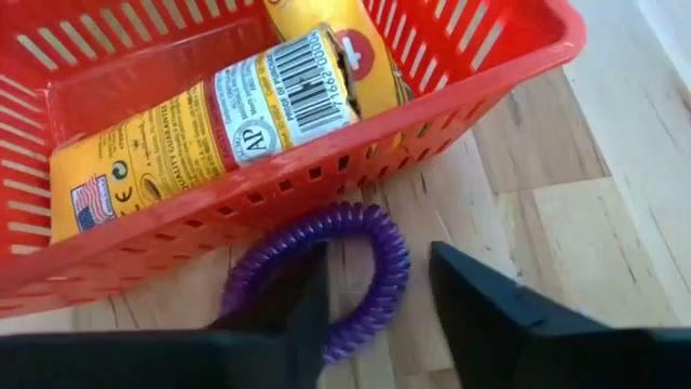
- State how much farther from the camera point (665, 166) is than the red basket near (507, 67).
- 6.3 centimetres.
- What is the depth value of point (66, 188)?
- 10.5 centimetres.
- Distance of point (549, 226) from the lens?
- 12.3 centimetres.
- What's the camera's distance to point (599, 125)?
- 13.6 centimetres.
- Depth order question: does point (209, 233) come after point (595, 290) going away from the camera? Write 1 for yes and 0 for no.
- 0
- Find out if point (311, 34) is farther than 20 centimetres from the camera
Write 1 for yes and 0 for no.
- 0
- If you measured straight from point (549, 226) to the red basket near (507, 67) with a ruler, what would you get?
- 7.8 centimetres.
